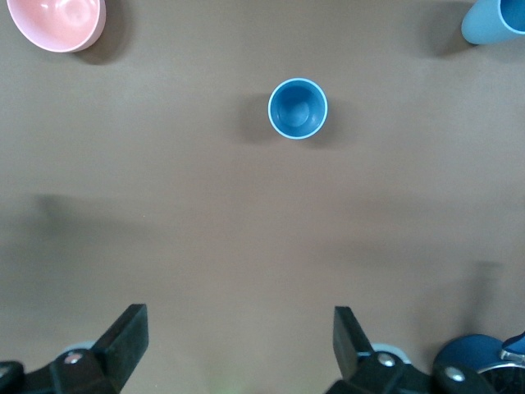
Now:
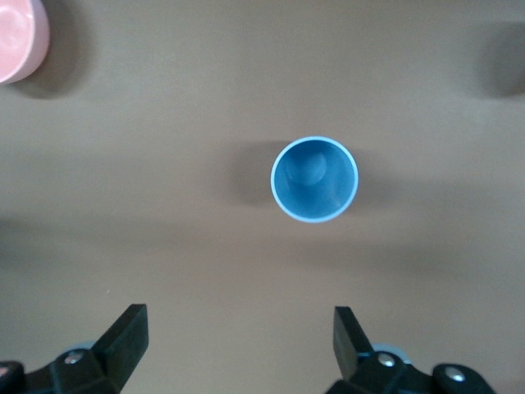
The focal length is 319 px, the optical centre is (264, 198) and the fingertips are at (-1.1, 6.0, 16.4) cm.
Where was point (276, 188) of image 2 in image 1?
[271, 116]
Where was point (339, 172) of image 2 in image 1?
[316, 110]
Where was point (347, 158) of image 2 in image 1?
[321, 95]
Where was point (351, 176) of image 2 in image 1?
[323, 106]
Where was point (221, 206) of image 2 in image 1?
[232, 144]
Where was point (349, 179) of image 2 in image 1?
[322, 108]
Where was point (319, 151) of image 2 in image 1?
[303, 100]
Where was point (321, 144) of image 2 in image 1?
[304, 88]
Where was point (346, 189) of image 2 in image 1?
[321, 114]
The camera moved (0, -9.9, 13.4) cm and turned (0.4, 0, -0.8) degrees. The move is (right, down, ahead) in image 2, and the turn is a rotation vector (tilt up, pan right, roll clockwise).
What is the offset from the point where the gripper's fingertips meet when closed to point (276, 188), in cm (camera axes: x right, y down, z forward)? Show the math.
In image 1: (271, 116)
Lens distortion: small
With the camera's turn undone = (271, 116) rotated by (-0.4, 0, 0.8) degrees = (272, 118)
Parallax in y = 118 - 188 = -70 px
Pixels from centre = 118 - 198 = -80 px
Depth = (focal length · move down - pixels from centre · move ahead) / parallax = (319 · (-9.9) - (-80) · 13.4) / (-70) = (-3158.1 - (-1072)) / (-70) = -2086.1 / (-70) = 29.8 cm
Right of the camera = (x - centre x) · depth / focal length = (276 - 264) · 29.8 / 319 = 1.1 cm
Down from the camera = (y - centre y) · depth / focal length = (188 - 198) · 29.8 / 319 = -0.9 cm
Offset = (right, down, depth) - fingertips = (1.1, -0.9, 29.8) - (-1.1, 6.0, 16.4) = (2.2, -6.9, 13.4) cm
Between the fingers? no
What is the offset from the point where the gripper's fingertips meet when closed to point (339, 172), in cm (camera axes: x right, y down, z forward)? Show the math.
In image 1: (316, 110)
Lens distortion: small
With the camera's turn undone = (316, 110) rotated by (-0.4, 0, 0.8) degrees = (317, 113)
Parallax in y = 113 - 172 = -59 px
Pixels from centre = 113 - 198 = -85 px
Depth = (focal length · move down - pixels from centre · move ahead) / parallax = (319 · (-9.9) - (-85) · 13.4) / (-59) = (-3158.1 - (-1139)) / (-59) = -2019.1 / (-59) = 34.2 cm
Right of the camera = (x - centre x) · depth / focal length = (339 - 264) · 34.2 / 319 = 8.0 cm
Down from the camera = (y - centre y) · depth / focal length = (172 - 198) · 34.2 / 319 = -2.8 cm
Offset = (right, down, depth) - fingertips = (8.0, -2.8, 34.2) - (-1.1, 6.0, 16.4) = (9.1, -8.8, 17.8) cm
Between the fingers? no
